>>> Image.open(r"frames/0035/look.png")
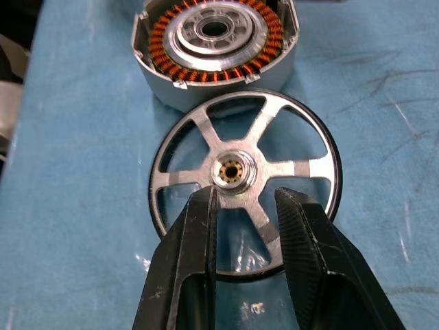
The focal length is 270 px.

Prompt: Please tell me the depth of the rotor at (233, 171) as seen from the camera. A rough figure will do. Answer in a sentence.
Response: It's roughly 112mm from the lens.

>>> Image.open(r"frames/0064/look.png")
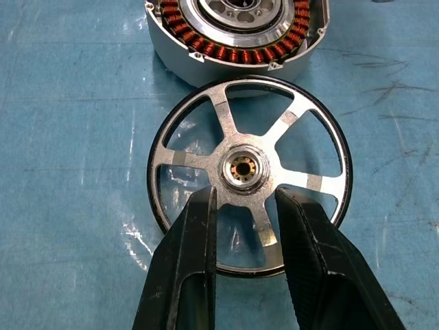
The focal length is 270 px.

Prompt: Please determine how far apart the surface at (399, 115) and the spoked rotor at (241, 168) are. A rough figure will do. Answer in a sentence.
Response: The distance is about 117mm.

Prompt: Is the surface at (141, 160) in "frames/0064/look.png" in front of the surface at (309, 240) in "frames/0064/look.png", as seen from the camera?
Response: no

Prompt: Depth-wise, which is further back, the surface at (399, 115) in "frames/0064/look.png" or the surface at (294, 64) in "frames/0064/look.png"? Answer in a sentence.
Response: The surface at (399, 115) in "frames/0064/look.png" lies farther out.

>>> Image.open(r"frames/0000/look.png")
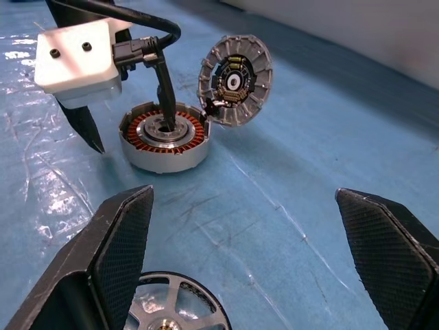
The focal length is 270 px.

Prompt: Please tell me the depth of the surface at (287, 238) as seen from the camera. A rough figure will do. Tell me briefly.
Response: About 235mm from the camera.

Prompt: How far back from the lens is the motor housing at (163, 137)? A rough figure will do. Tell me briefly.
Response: Close to 267mm.

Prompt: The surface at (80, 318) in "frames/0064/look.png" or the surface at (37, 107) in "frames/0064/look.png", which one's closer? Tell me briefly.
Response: Looks like the surface at (80, 318) in "frames/0064/look.png".

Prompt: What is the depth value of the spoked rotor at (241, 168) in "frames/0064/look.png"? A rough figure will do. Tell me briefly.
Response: Maybe 106mm.

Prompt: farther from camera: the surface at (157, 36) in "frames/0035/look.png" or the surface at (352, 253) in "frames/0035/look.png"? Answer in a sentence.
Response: The surface at (157, 36) in "frames/0035/look.png", it's more distant.

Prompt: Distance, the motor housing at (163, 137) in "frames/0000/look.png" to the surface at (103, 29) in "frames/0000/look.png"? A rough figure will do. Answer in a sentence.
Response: It's about 117mm.

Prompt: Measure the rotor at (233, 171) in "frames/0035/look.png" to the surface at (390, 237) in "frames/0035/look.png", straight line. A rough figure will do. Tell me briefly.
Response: About 78mm apart.

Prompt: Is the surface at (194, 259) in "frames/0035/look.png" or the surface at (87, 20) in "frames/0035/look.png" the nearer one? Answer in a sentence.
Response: The surface at (194, 259) in "frames/0035/look.png" is closer.

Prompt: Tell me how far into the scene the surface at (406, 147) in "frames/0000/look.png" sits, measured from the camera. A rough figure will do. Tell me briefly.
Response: Approximately 346mm.

